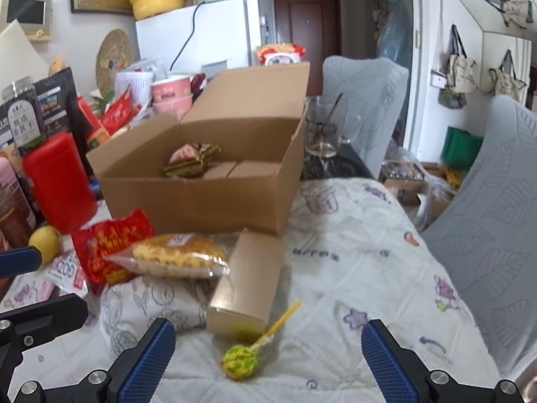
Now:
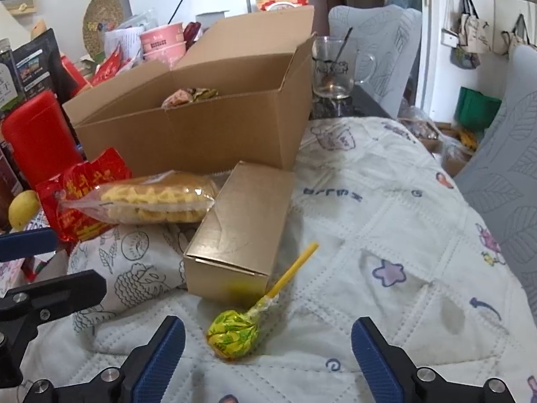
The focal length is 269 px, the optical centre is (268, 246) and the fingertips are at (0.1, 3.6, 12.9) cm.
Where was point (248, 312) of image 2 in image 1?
[252, 346]
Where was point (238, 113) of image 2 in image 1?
[244, 190]
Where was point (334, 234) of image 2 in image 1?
[315, 288]
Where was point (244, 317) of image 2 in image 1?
[249, 350]
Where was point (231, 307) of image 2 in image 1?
[239, 342]
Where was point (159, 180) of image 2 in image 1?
[183, 244]
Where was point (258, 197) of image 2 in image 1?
[260, 263]
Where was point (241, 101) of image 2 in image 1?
[247, 182]
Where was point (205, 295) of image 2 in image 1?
[219, 333]
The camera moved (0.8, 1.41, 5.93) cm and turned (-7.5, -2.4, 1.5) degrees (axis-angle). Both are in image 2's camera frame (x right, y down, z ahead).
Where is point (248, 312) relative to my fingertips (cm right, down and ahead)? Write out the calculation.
Match in image 1: (252, 346)
Lens distortion: small
Corrected for the turn = (252, 346) rotated by (7.5, 2.4, -1.5) degrees = (266, 308)
Shift in x = 266 - 248 = 18 px
Pixels from centre = 266 - 268 = -2 px
Depth = (focal length * move right - pixels from centre * move ahead) / shift = (269 * 0.8 - (-2) * 5.93) / 18 = (215.2 - (-11.86)) / 18 = 227.06 / 18 = 12.6 cm
Right of the camera = (x - centre x) * depth / focal length = (248 - 268) * 12.6 / 269 = -0.9 cm
Down from the camera = (y - centre y) * depth / focal length = (312 - 246) * 12.6 / 269 = 3.1 cm
Offset = (right, down, depth) - fingertips = (-0.9, 3.1, 12.6) - (0.1, 3.6, 12.9) = (-1.0, -0.5, -0.3) cm
Would closing now pinch that exact spot? yes
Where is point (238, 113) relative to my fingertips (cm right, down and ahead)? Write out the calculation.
Match in image 1: (244, 190)
Lens distortion: too large to triangulate
Depth by eye ~ 17.9 cm
Right of the camera ~ -2.2 cm
Down from the camera ~ -9.7 cm
Offset = (right, down, depth) - fingertips = (-2.2, -9.7, 17.9) - (0.1, 3.6, 12.9) = (-2.3, -13.3, 5.0) cm
Would closing now pinch that exact spot? no
